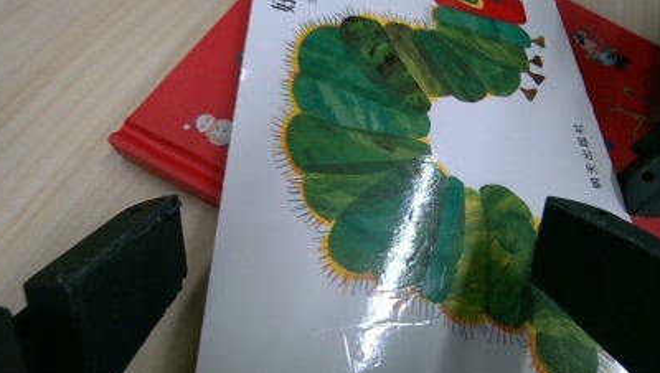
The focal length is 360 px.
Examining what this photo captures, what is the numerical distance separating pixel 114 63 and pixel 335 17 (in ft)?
0.271

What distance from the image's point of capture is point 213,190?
0.357 ft

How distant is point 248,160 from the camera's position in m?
0.091

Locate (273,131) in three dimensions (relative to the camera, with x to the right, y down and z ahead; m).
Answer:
(-0.017, -0.016, 0.105)

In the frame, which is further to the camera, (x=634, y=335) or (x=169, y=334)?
(x=169, y=334)

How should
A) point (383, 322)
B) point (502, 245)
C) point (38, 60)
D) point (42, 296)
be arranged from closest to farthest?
1. point (42, 296)
2. point (383, 322)
3. point (502, 245)
4. point (38, 60)

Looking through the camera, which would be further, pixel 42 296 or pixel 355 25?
pixel 355 25

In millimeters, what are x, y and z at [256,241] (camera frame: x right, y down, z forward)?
(-17, 13, 83)

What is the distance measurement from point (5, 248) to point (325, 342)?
96 millimetres

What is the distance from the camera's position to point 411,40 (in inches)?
5.13

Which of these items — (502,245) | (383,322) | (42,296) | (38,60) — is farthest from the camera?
(38,60)

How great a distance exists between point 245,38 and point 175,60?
28 millimetres

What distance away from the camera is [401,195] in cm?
10.3

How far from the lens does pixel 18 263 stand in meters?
0.100

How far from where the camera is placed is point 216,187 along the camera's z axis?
10.9cm

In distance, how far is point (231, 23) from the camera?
13.2 cm

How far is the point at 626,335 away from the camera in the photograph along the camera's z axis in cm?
6.5

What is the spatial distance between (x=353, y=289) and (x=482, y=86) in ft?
0.294

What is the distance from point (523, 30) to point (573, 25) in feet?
0.146

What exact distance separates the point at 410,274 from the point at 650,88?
0.158m

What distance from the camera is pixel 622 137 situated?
0.482ft

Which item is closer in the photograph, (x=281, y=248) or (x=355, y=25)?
(x=281, y=248)

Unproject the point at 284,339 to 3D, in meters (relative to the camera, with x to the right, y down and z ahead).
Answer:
(-0.010, 0.032, 0.075)
